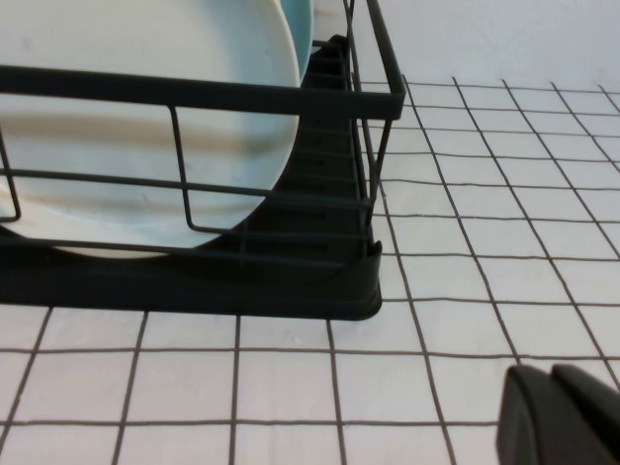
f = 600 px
How much distance lies between the surface at [317, 133] and the surface at [136, 257], point to point?

The distance is about 204 millimetres.

How much distance lies between the surface at [153, 286] and the surface at [441, 418], point to point?

The distance is about 169 millimetres.

How much distance lies between the surface at [278, 420] and the surface at [575, 83], point to point?

The distance is about 492 millimetres.

Looking at this photo, is the surface at [278, 420] farther from the camera than the surface at [317, 133]? (Y/N)

N.

Camera-to-surface at [441, 418] range?

Somewhere near 306 millimetres.

What's the camera's distance to the surface at [136, 257]?

Roughly 334 millimetres.

How far away from the viewer does the surface at [575, 83] sit?

614 millimetres from the camera.

What's the z-distance of the surface at [552, 140] from the camera?

Roughly 541 millimetres from the viewpoint.

